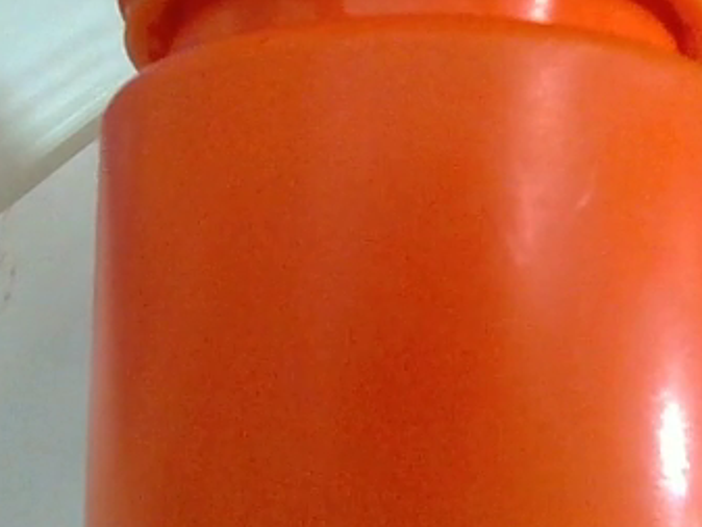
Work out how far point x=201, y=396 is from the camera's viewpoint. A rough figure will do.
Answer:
0.06 meters.
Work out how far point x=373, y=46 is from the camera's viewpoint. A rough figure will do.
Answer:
0.06 meters.
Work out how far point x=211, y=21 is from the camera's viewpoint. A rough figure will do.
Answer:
0.07 meters.
